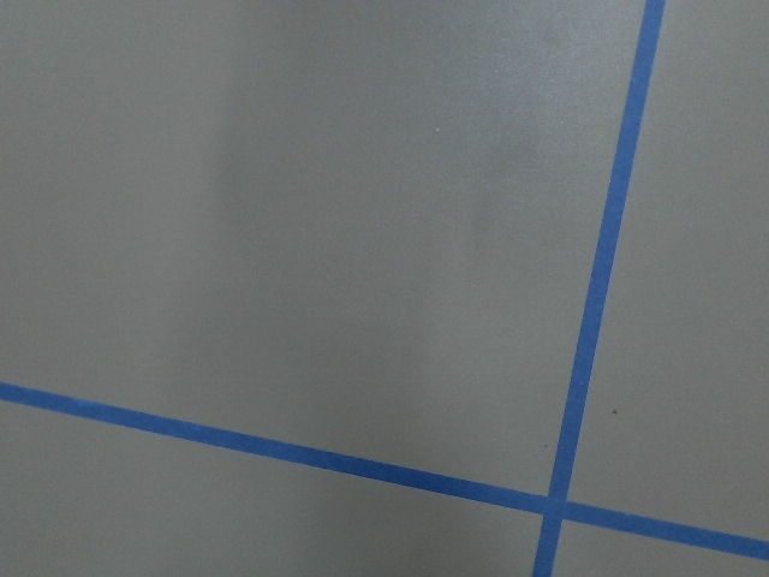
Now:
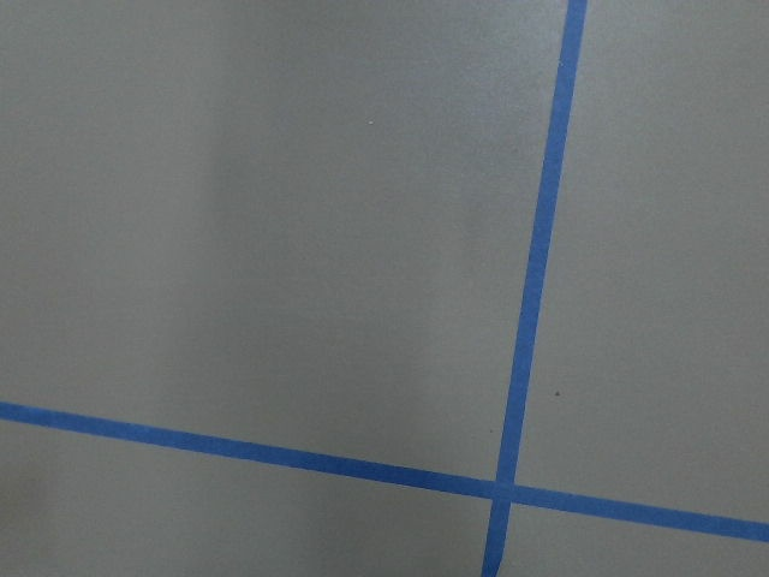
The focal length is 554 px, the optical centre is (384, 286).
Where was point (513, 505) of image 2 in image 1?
[566, 522]
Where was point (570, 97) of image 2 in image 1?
[640, 114]
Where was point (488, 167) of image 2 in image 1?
[554, 180]
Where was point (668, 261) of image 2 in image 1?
[733, 283]
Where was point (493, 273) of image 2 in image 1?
[554, 287]
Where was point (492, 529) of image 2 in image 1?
[542, 545]
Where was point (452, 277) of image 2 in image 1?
[513, 288]
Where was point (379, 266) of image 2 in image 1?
[439, 274]
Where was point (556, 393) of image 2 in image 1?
[614, 411]
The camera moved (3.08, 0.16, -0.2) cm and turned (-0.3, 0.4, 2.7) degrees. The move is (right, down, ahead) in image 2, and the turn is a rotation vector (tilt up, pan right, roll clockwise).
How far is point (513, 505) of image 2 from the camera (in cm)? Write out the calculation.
Same point in image 1: (566, 522)
Lens distortion: small
With the camera's turn undone = (566, 522) rotated by (0.3, -0.4, -2.7) degrees = (572, 509)
Parallax in x = 572 − 513 = 59 px
Pixels from centre = 572 − 384 = 188 px
Depth = (focal length × move right − pixels from centre × move ahead) / parallax = (554 × 3.08 − 188 × (-0.2)) / 59 = (1706.32 − (-37.6)) / 59 = 1743.92 / 59 = 29.6 cm
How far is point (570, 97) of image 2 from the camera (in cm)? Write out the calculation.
Same point in image 1: (640, 114)
Lens distortion: small
With the camera's turn undone = (640, 114) rotated by (0.3, -0.4, -2.7) degrees = (627, 100)
Parallax in x = 627 − 570 = 57 px
Pixels from centre = 627 − 384 = 243 px
Depth = (focal length × move right − pixels from centre × move ahead) / parallax = (554 × 3.08 − 243 × (-0.2)) / 57 = (1706.32 − (-48.6)) / 57 = 1754.92 / 57 = 30.8 cm
